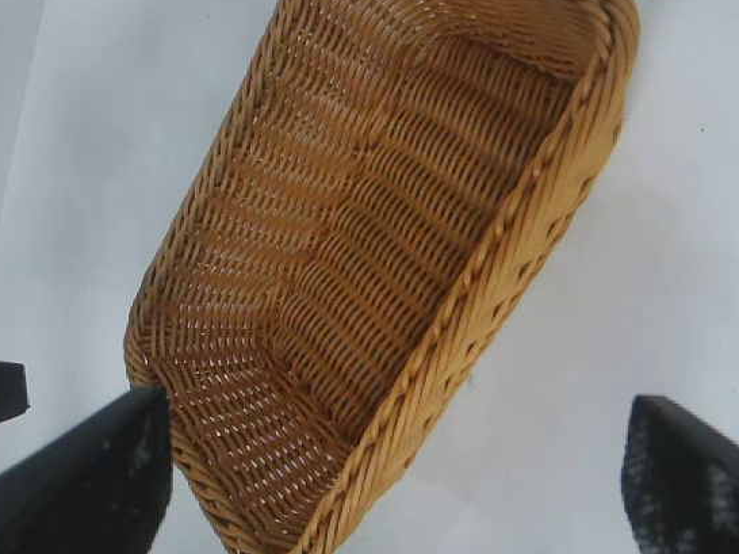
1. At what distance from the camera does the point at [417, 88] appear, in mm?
381 millimeters.
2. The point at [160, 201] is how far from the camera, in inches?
20.7 inches.
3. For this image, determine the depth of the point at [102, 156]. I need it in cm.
58.6 centimeters.
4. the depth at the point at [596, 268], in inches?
12.1 inches.
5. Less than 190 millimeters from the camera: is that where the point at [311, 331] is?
No.
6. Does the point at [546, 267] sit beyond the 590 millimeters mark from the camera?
No.
